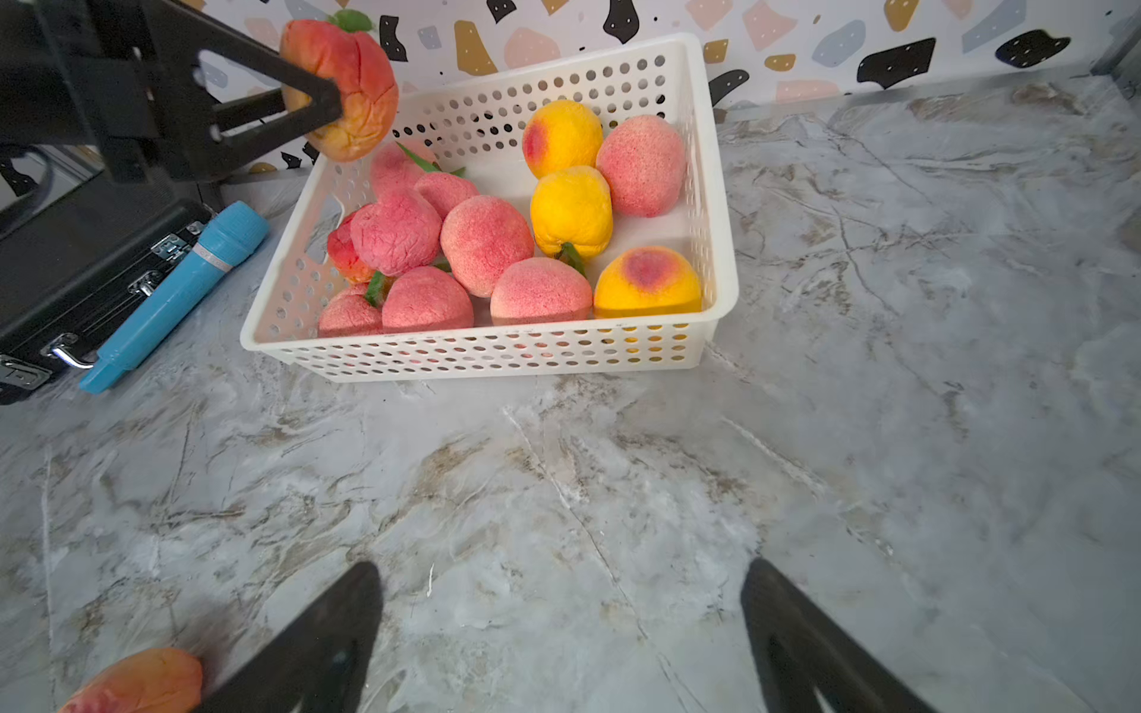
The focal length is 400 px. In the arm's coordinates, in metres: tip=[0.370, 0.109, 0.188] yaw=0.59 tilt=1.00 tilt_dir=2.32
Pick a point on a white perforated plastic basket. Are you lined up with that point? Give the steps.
White perforated plastic basket: pixel (643, 78)
Going straight down, the gripper lands at: (633, 593)
Gap right in the picture ≈ 0.046 m
Gap up in the picture ≈ 0.364 m
Picture right, in the arm's axes = (cos(yaw), sin(yaw)) = (cos(0.59), sin(0.59)) = (0.831, 0.556)
Picture up, in the arm's axes = (-sin(yaw), cos(yaw)) = (-0.556, 0.831)
Move = gap right × picture right + gap up × picture up = 0.046 × (0.831, 0.556) + 0.364 × (-0.556, 0.831) = (-0.164, 0.328) m
Target = tip + move = (0.370, 0.109) + (-0.164, 0.328) = (0.206, 0.437) m
Distance to move = √((-0.164)² + 0.328²) = 0.367 m
Lined up (within 0.02 m)? 0.367 ≥ 0.02, so no
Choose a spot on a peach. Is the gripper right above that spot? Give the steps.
Peach: pixel (639, 161)
Going straight down, the gripper lands at: (633, 593)
Gap right in the picture ≈ 0.034 m
Gap up in the picture ≈ 0.263 m
Picture right, in the arm's axes = (cos(yaw), sin(yaw)) = (cos(0.59), sin(0.59)) = (0.831, 0.556)
Picture up, in the arm's axes = (-sin(yaw), cos(yaw)) = (-0.556, 0.831)
Move = gap right × picture right + gap up × picture up = 0.034 × (0.831, 0.556) + 0.263 × (-0.556, 0.831) = (-0.118, 0.237) m
Target = tip + move = (0.370, 0.109) + (-0.118, 0.237) = (0.252, 0.346) m
Distance to move = √((-0.118)² + 0.237²) = 0.265 m
Lined up (within 0.02 m)? 0.265 ≥ 0.02, so no
